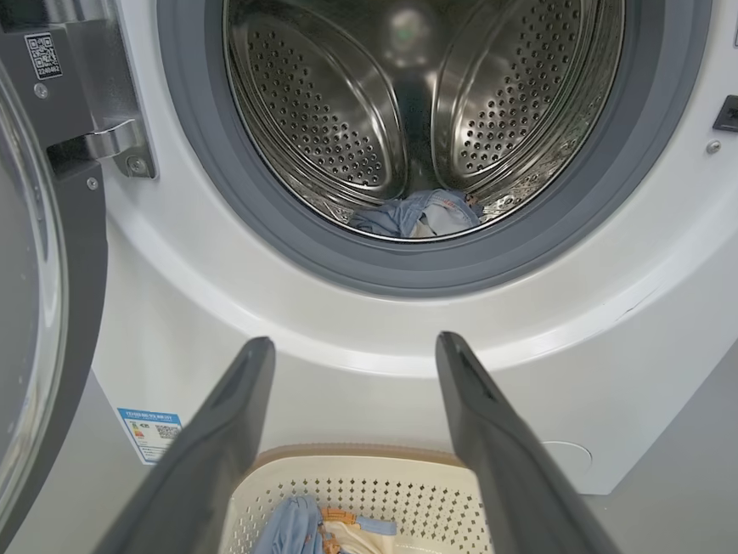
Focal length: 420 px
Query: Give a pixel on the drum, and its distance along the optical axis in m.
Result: 334,104, 0.542 m
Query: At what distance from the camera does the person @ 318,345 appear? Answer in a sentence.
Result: I can't see the person here.
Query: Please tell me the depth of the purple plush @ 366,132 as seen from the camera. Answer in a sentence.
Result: I can't see the purple plush here.
